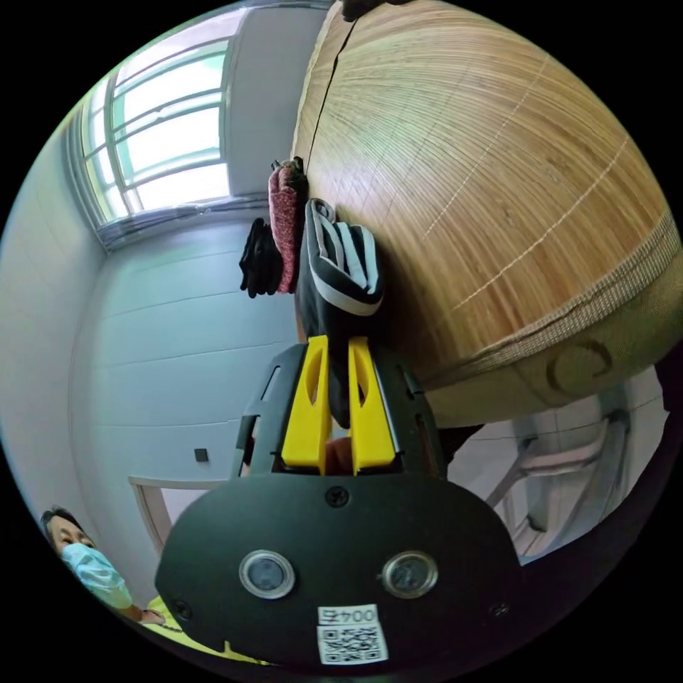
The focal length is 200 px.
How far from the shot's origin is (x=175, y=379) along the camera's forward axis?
1.434 meters

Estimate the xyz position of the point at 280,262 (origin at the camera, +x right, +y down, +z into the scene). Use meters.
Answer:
(-0.332, -0.451, 0.979)

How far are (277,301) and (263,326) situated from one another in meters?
0.310

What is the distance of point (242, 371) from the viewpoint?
163.1cm

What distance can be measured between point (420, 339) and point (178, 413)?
79.05 inches

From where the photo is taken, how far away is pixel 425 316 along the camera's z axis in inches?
7.55

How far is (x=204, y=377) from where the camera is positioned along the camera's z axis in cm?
151.6

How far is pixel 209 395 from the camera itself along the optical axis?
58.31 inches

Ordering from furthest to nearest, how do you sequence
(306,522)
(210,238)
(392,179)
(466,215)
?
(210,238) > (392,179) > (466,215) > (306,522)

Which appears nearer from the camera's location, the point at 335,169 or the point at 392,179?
the point at 392,179

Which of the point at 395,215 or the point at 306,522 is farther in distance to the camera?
the point at 395,215

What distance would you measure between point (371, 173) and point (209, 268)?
2.344 m

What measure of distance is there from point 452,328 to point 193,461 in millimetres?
2028

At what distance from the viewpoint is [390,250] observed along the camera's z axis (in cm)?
23.2

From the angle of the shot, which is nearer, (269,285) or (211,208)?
(269,285)

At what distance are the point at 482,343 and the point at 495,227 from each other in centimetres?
8.7

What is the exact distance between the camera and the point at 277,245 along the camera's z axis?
2.918 feet

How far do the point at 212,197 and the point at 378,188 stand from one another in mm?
3079

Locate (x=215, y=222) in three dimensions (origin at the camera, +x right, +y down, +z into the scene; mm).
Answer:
(-1766, -1738, 2116)

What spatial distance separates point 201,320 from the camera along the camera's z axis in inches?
65.62

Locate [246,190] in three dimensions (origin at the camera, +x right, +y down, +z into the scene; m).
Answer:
(-1.220, -1.985, 1.881)

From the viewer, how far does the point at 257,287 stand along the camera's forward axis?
41.41 inches

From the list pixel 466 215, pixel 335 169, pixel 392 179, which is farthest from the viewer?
pixel 335 169
